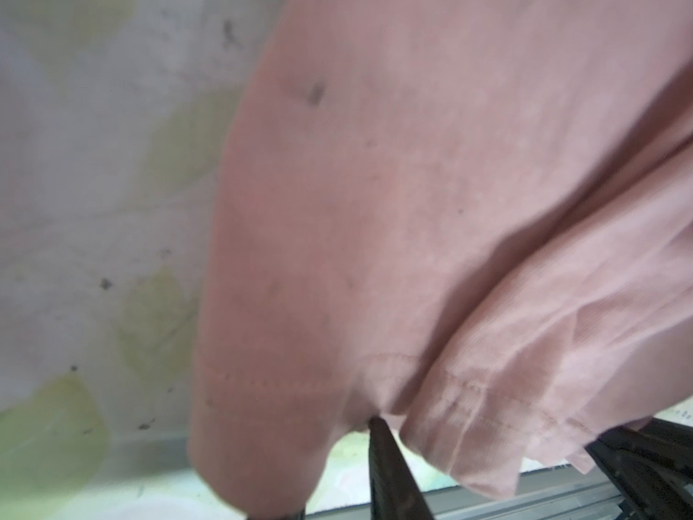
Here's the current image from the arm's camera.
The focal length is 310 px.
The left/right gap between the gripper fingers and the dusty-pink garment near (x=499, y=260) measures 38 mm to the right.
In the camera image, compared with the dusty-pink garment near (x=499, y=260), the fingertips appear lower.
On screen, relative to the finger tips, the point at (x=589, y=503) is lower.
